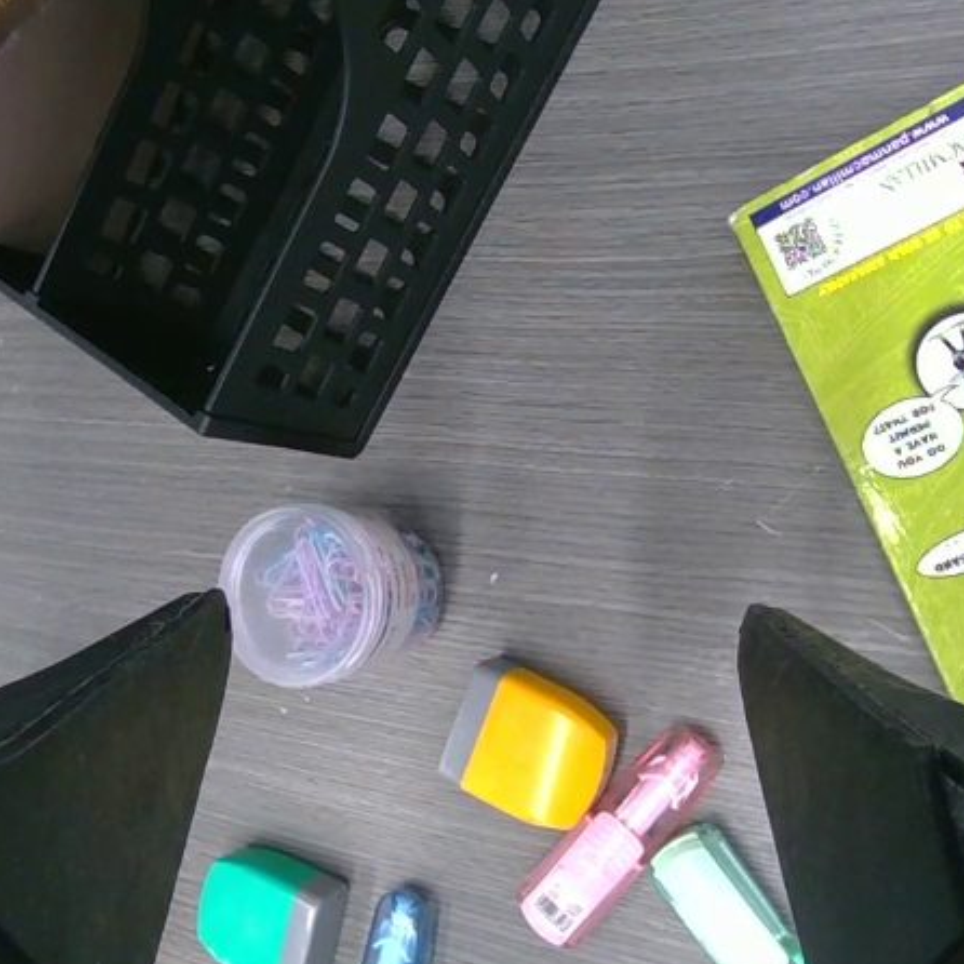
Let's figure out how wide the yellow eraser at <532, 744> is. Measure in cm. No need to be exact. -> 5
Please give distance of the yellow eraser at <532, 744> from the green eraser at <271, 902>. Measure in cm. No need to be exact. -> 12
